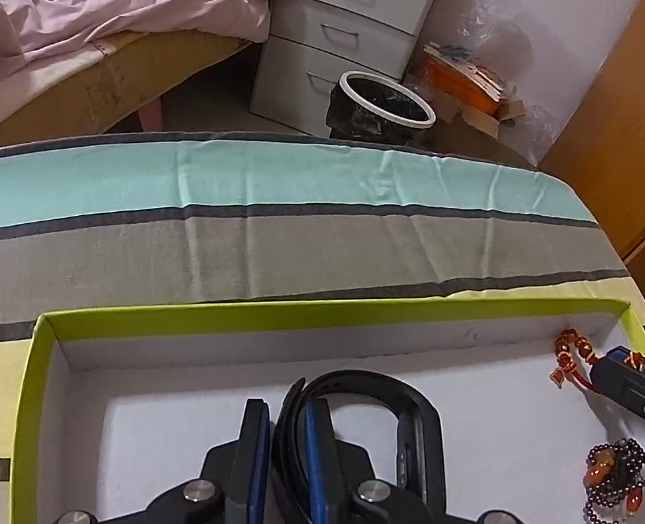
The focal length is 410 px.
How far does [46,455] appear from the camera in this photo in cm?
8.4

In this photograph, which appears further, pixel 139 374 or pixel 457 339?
pixel 457 339

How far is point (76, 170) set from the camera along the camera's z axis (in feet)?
0.55

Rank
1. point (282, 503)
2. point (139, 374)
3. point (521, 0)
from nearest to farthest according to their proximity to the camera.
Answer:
1. point (282, 503)
2. point (139, 374)
3. point (521, 0)

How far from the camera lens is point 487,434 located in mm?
145

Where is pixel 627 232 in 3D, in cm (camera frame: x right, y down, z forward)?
(68.5, -8.8, 72.8)

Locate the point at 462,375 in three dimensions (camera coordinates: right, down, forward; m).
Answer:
(0.059, 0.046, 0.159)

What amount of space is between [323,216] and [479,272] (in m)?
0.09

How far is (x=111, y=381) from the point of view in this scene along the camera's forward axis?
11.6 centimetres

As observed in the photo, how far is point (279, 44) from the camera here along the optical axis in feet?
3.32

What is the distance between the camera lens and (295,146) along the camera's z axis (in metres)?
0.22

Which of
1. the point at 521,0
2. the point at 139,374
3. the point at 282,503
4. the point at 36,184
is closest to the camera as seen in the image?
the point at 282,503

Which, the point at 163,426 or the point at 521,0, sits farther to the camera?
the point at 521,0

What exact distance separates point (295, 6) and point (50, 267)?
40.59 inches

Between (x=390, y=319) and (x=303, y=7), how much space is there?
1040 mm

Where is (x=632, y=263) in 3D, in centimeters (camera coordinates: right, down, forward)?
(68.4, -1.9, 71.1)

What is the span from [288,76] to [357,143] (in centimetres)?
95.6

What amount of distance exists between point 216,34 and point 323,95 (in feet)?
1.28

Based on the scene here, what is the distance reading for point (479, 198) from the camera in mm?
251

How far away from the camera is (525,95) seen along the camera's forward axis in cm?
127.9

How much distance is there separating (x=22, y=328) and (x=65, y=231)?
0.05 metres

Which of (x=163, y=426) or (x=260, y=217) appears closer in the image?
(x=163, y=426)

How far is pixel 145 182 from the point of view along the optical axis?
0.18 metres
